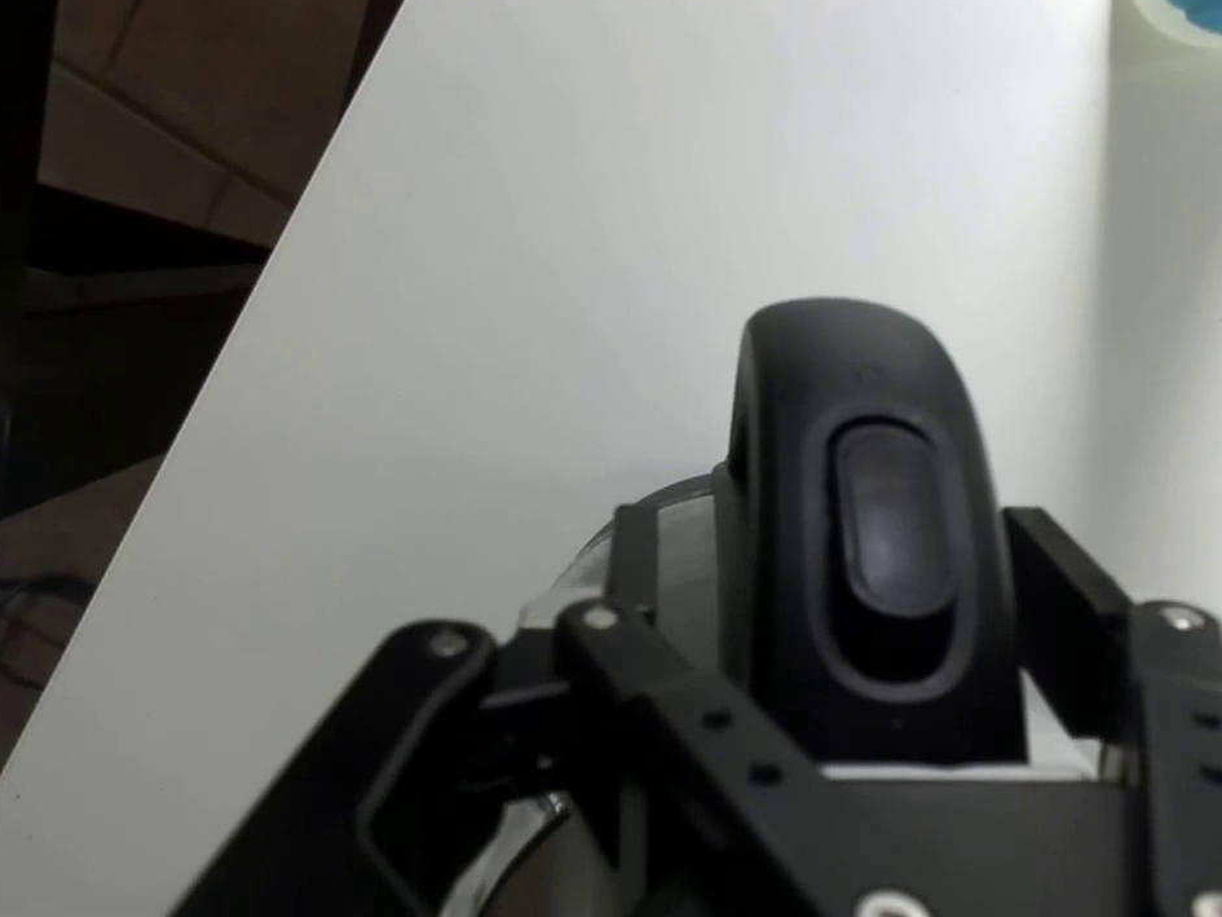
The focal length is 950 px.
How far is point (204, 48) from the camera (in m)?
1.02
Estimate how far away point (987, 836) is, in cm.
8.8
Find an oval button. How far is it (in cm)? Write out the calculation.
Position in the image: (900, 523)
Edge pixels: (840, 528), (945, 515)
Size in pixels = sqrt((945 - 840)^2 + (528 - 515)^2) = 106 px
True size: about 1.7 cm
Depth = focal length * true size / size in pixels = 950 * 1.7 / 106 = 15.2 cm
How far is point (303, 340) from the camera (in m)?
0.33
